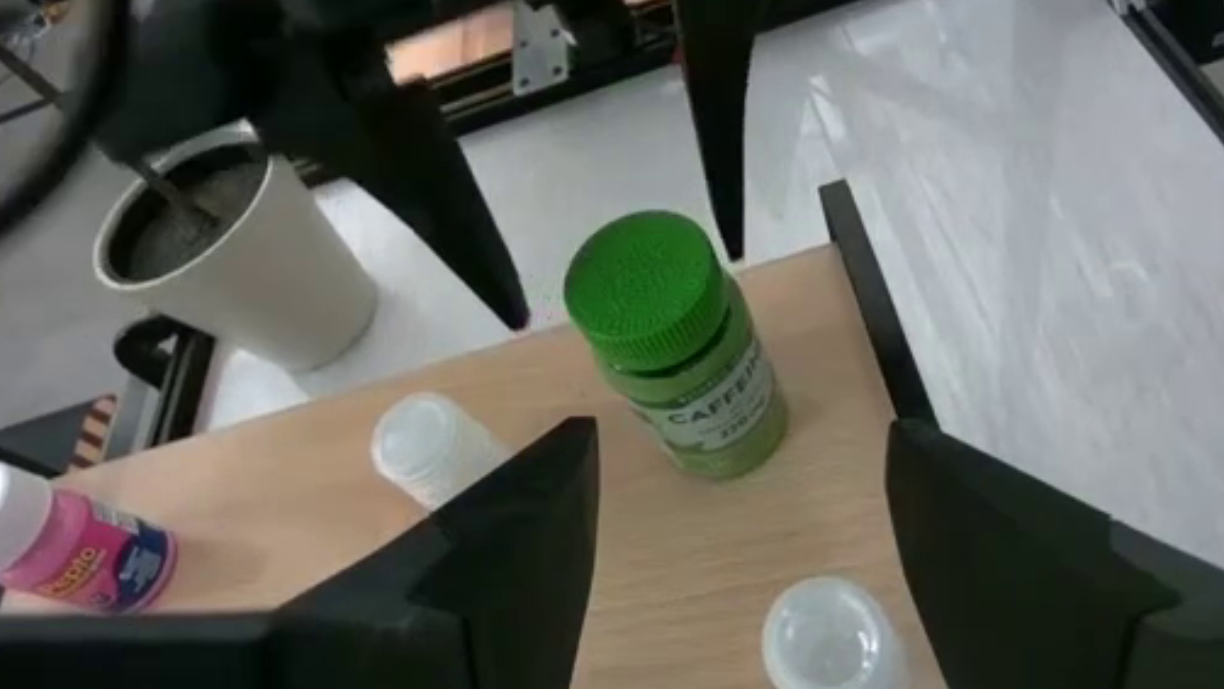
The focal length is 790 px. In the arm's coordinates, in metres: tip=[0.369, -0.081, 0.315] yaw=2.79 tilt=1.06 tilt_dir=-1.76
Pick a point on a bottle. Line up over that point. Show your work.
Bottle: at (680, 344)
Where the gripper would land: (840, 672)
Gap right in the picture: about -0.028 m
Gap up in the picture: about 0.075 m
Picture right, in the arm's axes = (cos(yaw), sin(yaw)) = (cos(2.79), sin(2.79)) = (-0.939, 0.344)
Picture up, in the arm's axes = (-sin(yaw), cos(yaw)) = (-0.344, -0.939)
Move = gap right * picture right + gap up * picture up = -0.028 * (-0.939, 0.344) + 0.075 * (-0.344, -0.939) = (0.000, -0.080) m
New position = tip + move = (0.369, -0.081) + (0.000, -0.080) = (0.369, -0.161) m
Distance to move = sqrt(0.000^2 + (-0.080)^2) = 0.080 m
Lined up to begin with (within 0.02 m)? 0.080 >= 0.02, so no
